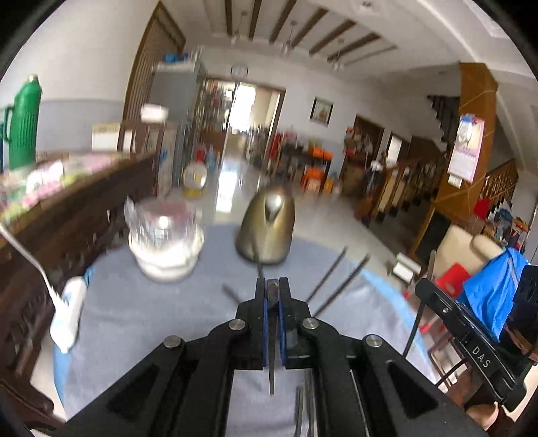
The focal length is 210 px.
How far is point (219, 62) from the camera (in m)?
3.207
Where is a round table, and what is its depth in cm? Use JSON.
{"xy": [141, 309], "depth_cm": 33.5}
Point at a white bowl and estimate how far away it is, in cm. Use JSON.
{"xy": [165, 259], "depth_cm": 39.2}
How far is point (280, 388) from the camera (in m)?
0.267
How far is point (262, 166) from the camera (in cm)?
452.0
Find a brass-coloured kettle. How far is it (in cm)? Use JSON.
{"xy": [265, 229], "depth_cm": 54.0}
